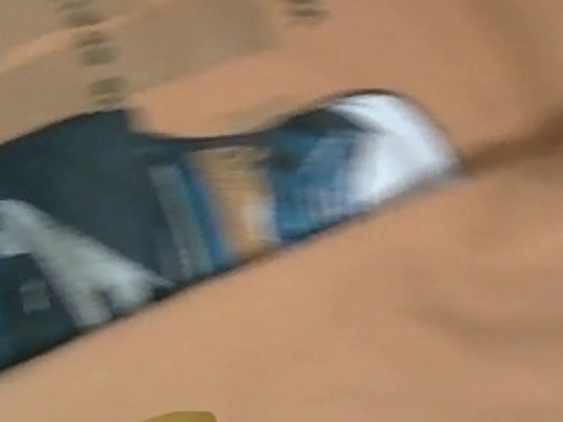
Could you estimate how far the spot at pixel (254, 340) is from the camera, in cm? Round it.

About 22 cm.

Range to the spot at pixel (450, 372), in cm? Round it.

Looks like 19 cm.

From the camera, how far is the spot at pixel (209, 239), in cm? Round it.

The depth is 21 cm.

how far away is the spot at pixel (230, 24) from the camera in this shot
In cm, please. Round it.

Depth: 19 cm.

Any idea how far the spot at pixel (74, 180) is from the spot at pixel (254, 340), in cm? Round it.

My estimate is 6 cm.

